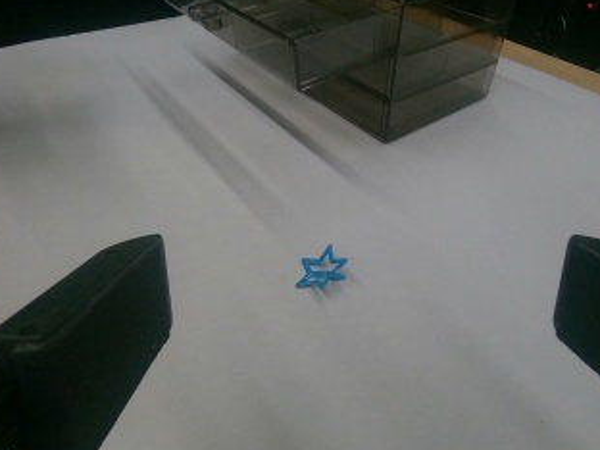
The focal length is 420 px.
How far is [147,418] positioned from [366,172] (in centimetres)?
20.7

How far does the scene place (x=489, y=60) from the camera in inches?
13.80

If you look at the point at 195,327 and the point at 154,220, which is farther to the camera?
the point at 154,220

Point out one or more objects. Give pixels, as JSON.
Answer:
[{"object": "small blue star-shaped ring", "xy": [322, 270]}]

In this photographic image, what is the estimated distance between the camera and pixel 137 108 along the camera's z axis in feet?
1.249

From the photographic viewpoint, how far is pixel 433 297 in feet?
0.730

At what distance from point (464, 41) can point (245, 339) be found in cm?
27.2

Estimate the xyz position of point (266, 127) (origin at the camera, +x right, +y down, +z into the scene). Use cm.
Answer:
(-2.8, -8.1, 35.1)

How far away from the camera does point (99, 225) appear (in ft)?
0.887

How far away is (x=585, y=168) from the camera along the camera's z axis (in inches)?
11.84

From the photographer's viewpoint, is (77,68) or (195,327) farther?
(77,68)

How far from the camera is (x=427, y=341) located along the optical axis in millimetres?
203

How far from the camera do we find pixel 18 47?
1.597 ft

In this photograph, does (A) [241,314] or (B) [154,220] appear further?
(B) [154,220]

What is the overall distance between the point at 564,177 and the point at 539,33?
65.07 inches

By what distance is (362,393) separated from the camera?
18.7 centimetres

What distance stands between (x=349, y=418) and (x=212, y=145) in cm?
23.2

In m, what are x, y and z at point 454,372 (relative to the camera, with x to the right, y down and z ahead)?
(0.072, 0.068, 0.191)
